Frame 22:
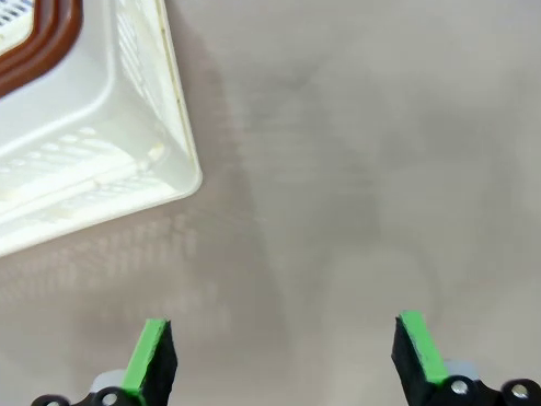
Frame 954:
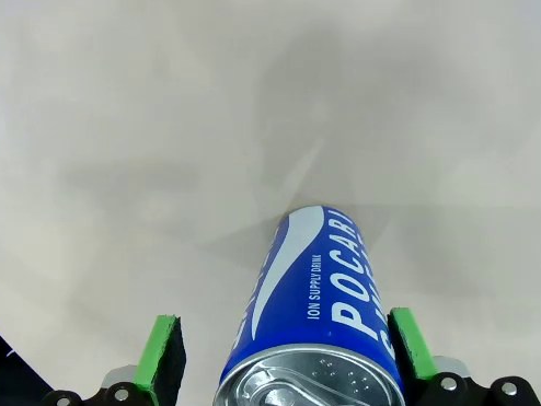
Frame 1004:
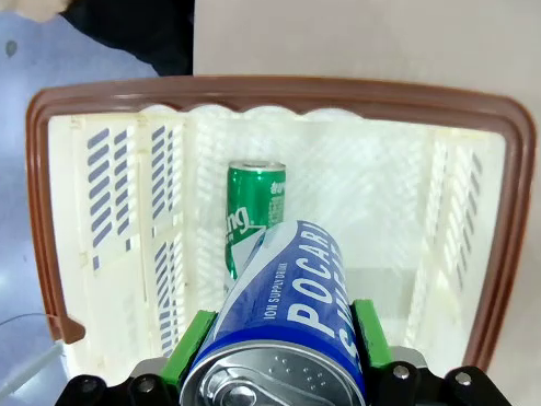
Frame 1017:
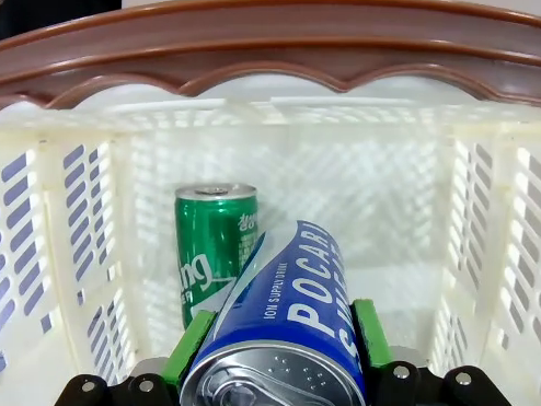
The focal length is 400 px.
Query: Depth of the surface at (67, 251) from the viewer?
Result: Approximately 0.208 m.
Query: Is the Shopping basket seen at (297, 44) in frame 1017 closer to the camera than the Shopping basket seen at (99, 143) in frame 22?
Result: Yes.
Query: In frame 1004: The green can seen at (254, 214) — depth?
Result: Approximately 0.336 m.
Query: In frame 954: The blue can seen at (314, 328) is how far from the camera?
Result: Approximately 0.100 m.
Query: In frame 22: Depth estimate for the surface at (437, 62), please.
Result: Approximately 0.313 m.
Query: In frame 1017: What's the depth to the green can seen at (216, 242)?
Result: Approximately 0.230 m.
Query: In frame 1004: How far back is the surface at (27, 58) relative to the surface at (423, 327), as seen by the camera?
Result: Approximately 1.115 m.
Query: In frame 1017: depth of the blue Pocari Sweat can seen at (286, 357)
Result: Approximately 0.098 m.
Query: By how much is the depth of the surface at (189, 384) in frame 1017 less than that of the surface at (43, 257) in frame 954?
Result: 0.137 m.
